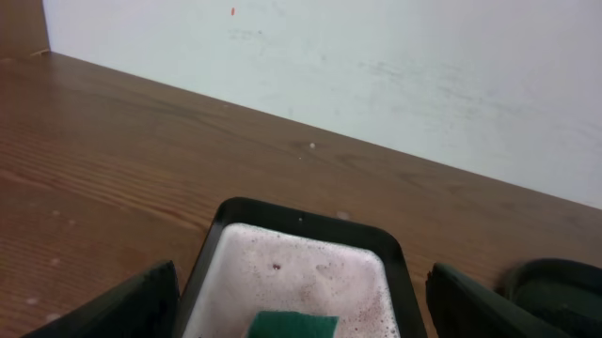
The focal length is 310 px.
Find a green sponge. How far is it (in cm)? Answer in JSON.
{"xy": [277, 324], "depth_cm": 21.8}
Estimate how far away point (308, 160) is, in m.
0.492
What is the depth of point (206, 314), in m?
0.233
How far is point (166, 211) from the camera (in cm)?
32.2
